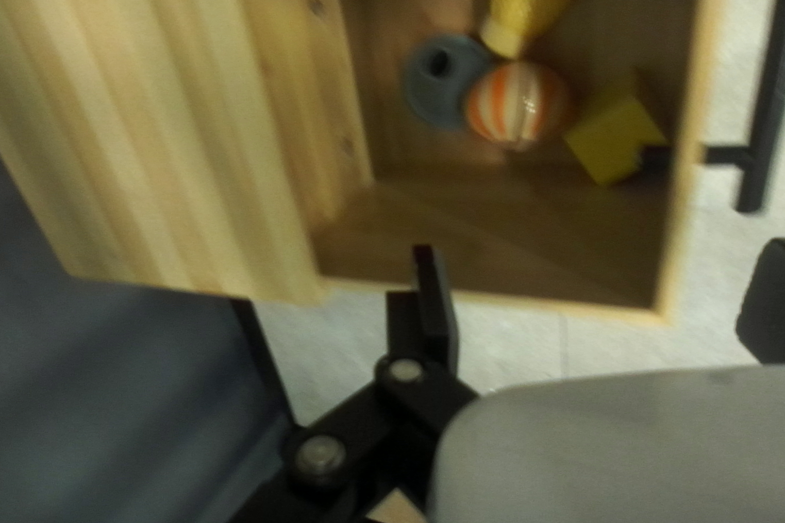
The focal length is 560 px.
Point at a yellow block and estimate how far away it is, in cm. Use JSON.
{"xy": [613, 132], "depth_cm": 28.9}
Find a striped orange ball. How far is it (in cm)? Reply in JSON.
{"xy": [508, 104], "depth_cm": 30.6}
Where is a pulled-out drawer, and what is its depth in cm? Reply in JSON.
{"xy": [566, 301], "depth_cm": 22.6}
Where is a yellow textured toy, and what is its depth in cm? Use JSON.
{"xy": [527, 9], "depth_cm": 29.4}
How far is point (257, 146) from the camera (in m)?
0.227
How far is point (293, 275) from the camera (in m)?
0.261
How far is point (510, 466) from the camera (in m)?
0.071
